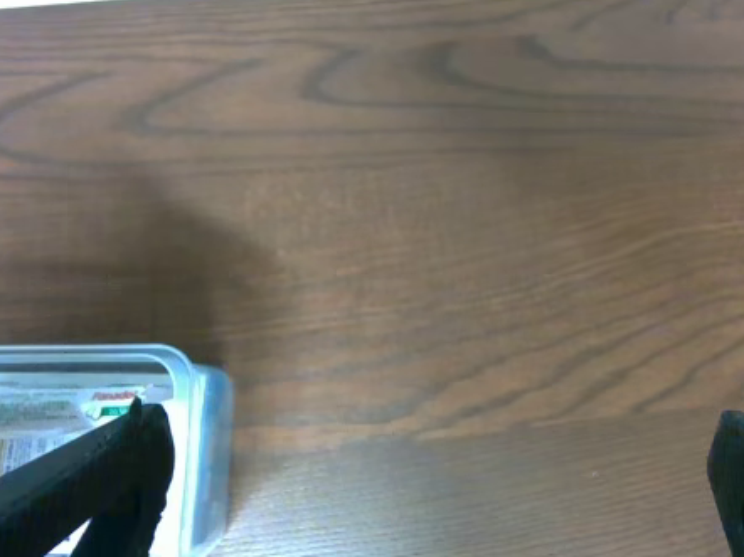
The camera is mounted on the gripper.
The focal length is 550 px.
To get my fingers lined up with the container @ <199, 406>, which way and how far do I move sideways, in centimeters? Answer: 13.9 cm left
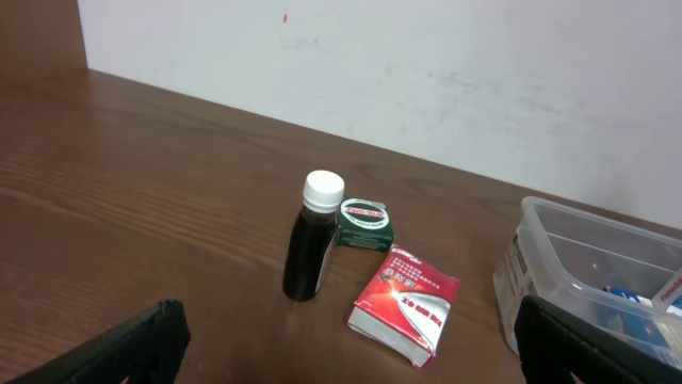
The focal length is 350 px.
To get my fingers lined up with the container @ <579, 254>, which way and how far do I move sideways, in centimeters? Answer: 22.1 cm right
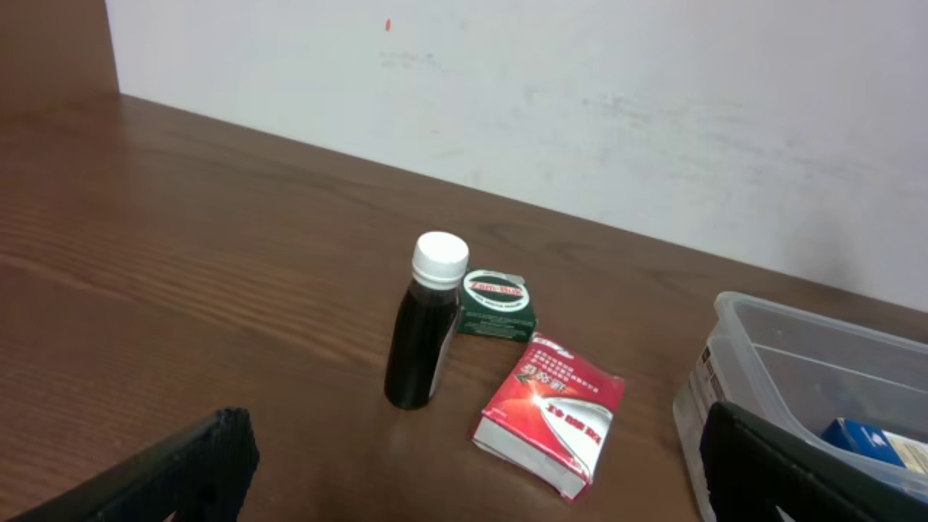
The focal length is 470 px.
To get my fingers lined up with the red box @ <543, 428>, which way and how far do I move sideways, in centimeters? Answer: 4.3 cm right
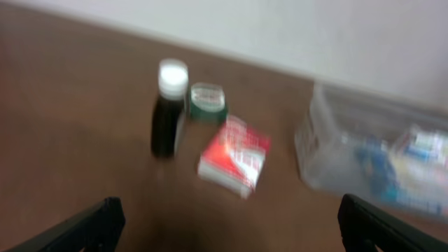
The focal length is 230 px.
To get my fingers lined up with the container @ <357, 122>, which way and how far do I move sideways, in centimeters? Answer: 19.1 cm right
